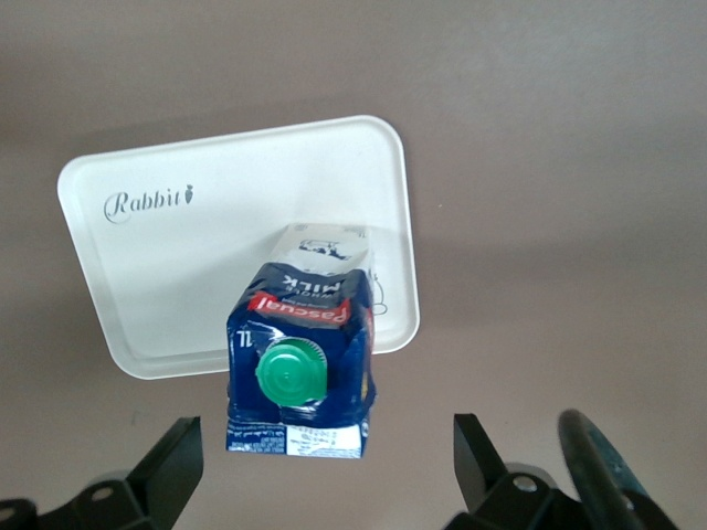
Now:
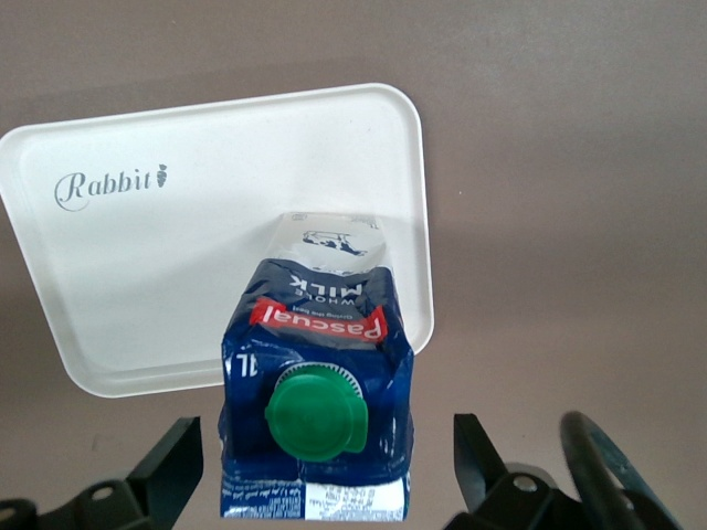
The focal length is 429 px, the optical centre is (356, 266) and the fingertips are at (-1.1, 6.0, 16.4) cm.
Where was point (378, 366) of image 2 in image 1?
[338, 340]
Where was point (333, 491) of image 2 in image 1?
[306, 433]
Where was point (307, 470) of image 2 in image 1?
[287, 416]
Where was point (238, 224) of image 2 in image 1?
[251, 234]
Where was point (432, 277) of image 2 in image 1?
[417, 279]
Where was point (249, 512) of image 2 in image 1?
[246, 448]
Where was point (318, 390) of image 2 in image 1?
[293, 357]
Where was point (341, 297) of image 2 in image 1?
[323, 292]
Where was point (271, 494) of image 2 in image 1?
[262, 434]
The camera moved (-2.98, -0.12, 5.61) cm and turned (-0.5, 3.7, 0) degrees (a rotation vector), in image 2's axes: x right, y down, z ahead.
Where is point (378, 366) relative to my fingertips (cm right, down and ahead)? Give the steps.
In image 1: (338, 340)
Lens distortion: small
Corrected for the turn = (338, 340) rotated by (0.5, -3.7, 0) degrees = (310, 336)
Parallax in x = 310 - 378 = -68 px
Pixels from centre = 310 - 356 = -46 px
Depth = (focal length * move right - pixels from centre * move ahead) / parallax = (429 * (-2.98) - (-46) * 5.61) / (-68) = (-1278.42 - (-258.06)) / (-68) = -1020.36 / (-68) = 15.0 cm
Right of the camera = (x - centre x) * depth / focal length = (378 - 356) * 15.0 / 429 = 0.8 cm
Down from the camera = (y - centre y) * depth / focal length = (366 - 266) * 15.0 / 429 = 3.5 cm
Offset = (right, down, depth) - fingertips = (0.8, 3.5, 15.0) - (-1.1, 6.0, 16.4) = (1.9, -2.5, -1.4) cm
Between the fingers? no
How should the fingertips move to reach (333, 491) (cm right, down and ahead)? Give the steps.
In image 1: (306, 433)
Lens distortion: small
Corrected for the turn = (306, 433) rotated by (0.5, -3.7, 0) degrees = (278, 430)
Parallax in y = 430 - 491 = -61 px
Pixels from centre = 430 - 266 = 164 px
Depth = (focal length * move down - pixels from centre * move ahead) / parallax = (429 * (-0.12) - 164 * 5.61) / (-61) = (-51.48 - 920.04) / (-61) = -971.52 / (-61) = 15.9 cm
Right of the camera = (x - centre x) * depth / focal length = (333 - 356) * 15.9 / 429 = -0.9 cm
Down from the camera = (y - centre y) * depth / focal length = (491 - 266) * 15.9 / 429 = 8.3 cm
Offset = (right, down, depth) - fingertips = (-0.9, 8.3, 15.9) - (-1.1, 6.0, 16.4) = (0.2, 2.3, -0.5) cm
Between the fingers? no
